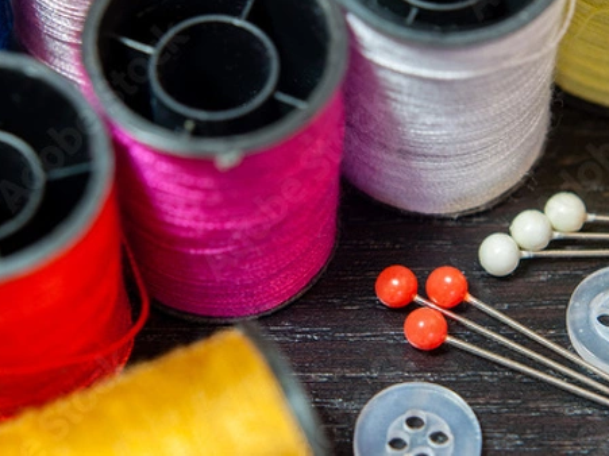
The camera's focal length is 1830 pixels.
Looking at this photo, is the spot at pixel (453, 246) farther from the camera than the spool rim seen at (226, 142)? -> Yes
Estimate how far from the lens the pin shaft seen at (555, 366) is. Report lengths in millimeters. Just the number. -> 171
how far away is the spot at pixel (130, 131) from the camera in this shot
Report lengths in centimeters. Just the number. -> 15.4
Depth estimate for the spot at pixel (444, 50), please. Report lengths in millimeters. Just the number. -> 161
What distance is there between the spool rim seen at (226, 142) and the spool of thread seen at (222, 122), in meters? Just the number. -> 0.006
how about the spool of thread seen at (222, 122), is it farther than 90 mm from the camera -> Yes
